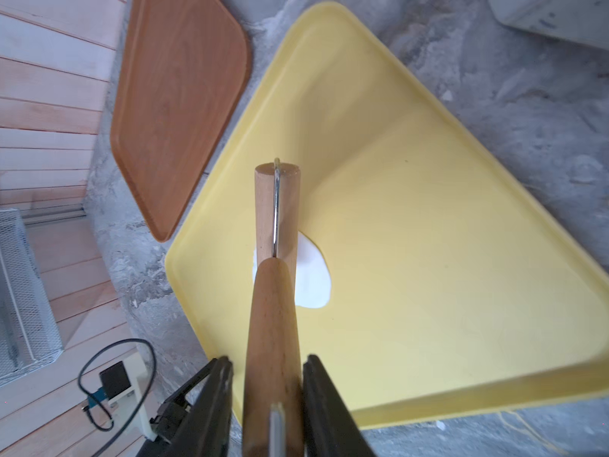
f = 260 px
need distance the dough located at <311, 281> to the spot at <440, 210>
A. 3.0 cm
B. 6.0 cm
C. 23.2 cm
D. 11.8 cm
D. 11.8 cm
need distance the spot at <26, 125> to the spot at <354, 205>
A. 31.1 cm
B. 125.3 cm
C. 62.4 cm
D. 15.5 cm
C. 62.4 cm
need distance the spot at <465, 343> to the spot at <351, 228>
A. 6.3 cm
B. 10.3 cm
B. 10.3 cm
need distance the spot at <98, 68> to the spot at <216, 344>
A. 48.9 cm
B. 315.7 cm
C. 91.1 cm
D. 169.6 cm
A. 48.9 cm
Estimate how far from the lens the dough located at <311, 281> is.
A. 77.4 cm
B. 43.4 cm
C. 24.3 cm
C. 24.3 cm
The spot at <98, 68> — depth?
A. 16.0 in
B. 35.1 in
A. 16.0 in
